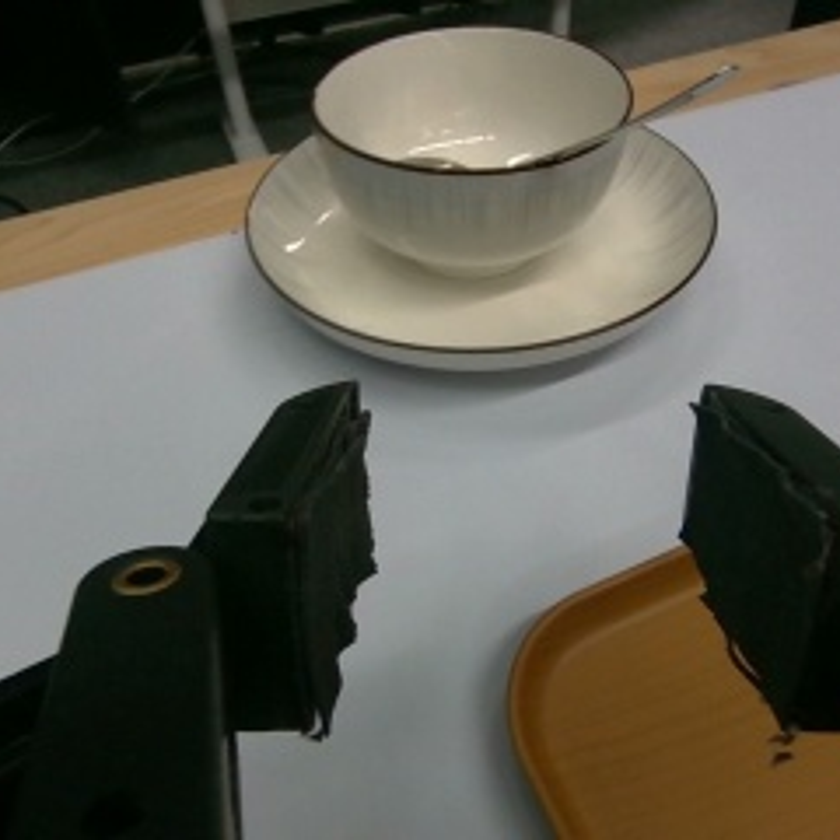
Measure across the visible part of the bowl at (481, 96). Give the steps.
Actual span ≈ 10.1 cm
Edges: (320, 152), (621, 152)
Span in the image = 621 − 320 = 301 px
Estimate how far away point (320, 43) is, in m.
2.052
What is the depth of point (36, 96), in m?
1.663
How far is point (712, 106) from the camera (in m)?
0.410
